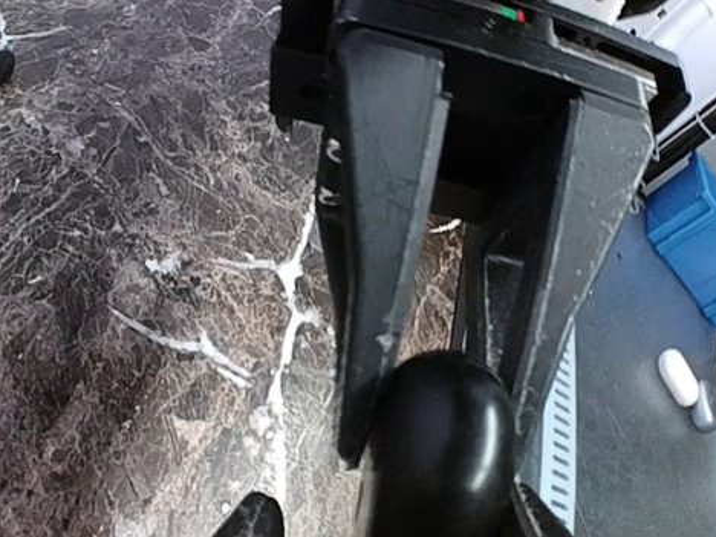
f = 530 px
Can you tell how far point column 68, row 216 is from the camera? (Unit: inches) 8.7
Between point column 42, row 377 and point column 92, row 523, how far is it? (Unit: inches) 2.4
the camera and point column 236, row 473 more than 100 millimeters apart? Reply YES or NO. YES.
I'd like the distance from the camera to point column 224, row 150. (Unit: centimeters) 29.6
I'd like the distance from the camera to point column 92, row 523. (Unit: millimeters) 166
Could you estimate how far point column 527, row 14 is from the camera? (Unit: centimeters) 10.2
